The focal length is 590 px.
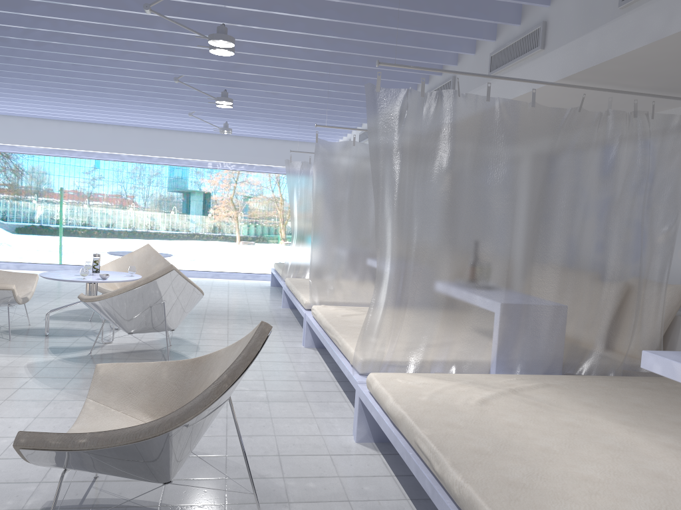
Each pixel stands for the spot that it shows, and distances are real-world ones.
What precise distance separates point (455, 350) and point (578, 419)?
35.5 inches

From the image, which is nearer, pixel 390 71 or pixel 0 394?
pixel 0 394

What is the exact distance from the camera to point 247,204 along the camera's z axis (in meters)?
11.8

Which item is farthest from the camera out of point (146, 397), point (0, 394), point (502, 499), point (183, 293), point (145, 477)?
point (183, 293)

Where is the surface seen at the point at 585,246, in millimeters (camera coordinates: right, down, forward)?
(1362, -50, 3279)

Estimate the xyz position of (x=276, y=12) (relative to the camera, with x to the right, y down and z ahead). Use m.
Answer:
(-0.41, -1.56, 3.77)

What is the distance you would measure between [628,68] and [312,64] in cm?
294

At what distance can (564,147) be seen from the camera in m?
3.27

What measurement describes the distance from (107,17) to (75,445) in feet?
11.5

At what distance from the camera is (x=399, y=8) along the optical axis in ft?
11.7

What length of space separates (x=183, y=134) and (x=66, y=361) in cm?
619

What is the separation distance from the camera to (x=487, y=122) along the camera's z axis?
3162 mm

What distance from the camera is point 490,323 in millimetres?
3213

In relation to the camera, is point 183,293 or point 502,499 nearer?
point 502,499

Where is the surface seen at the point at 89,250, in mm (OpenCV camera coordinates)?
(-4819, -96, 11322)

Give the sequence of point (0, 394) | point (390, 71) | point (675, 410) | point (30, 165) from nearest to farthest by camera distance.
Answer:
point (675, 410) < point (0, 394) < point (390, 71) < point (30, 165)

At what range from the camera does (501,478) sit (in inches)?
70.9

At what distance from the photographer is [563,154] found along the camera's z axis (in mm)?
3269

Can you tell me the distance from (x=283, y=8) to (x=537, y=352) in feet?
8.64

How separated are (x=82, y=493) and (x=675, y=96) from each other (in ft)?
12.1

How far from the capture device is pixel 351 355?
3432 millimetres

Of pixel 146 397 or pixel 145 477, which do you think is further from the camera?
pixel 146 397

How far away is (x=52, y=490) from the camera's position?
2364 mm
